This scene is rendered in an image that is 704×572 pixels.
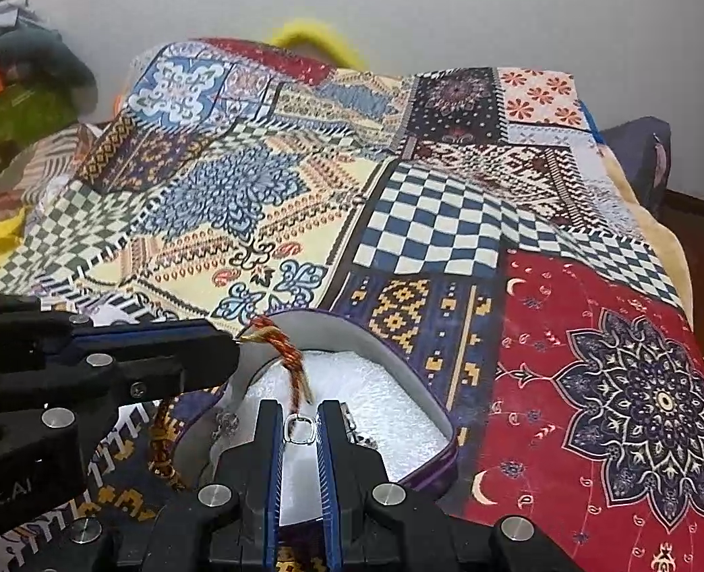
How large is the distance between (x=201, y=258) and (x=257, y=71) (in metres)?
0.417

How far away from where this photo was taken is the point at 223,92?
1.677 ft

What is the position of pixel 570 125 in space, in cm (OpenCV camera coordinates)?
(31.5, -22.7, 50.3)

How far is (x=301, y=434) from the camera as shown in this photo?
0.147 m

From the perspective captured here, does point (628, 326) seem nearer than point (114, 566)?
No

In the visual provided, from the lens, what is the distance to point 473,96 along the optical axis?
0.561 meters

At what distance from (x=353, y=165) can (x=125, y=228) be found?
189 mm

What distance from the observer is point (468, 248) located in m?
0.246

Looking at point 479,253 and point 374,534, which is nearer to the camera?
point 374,534

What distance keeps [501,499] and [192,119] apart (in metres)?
0.548

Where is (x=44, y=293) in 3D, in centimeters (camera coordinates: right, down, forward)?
(-20.2, 0.2, 22.2)

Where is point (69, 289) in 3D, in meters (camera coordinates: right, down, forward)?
(-0.186, 0.000, 0.231)

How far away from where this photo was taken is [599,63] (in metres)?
1.036

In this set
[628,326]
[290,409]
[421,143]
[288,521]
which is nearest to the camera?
[288,521]

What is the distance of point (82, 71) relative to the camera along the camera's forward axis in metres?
1.261

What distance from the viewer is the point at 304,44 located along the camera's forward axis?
1176 mm

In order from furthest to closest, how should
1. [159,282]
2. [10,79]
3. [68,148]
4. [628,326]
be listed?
[10,79], [68,148], [159,282], [628,326]

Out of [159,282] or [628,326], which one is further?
[159,282]

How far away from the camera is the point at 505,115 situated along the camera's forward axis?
1.738 feet

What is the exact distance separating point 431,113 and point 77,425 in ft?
2.010

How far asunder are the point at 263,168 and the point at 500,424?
24.8 cm

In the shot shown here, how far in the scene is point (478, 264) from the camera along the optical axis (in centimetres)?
23.2

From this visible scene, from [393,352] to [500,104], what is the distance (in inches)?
20.51
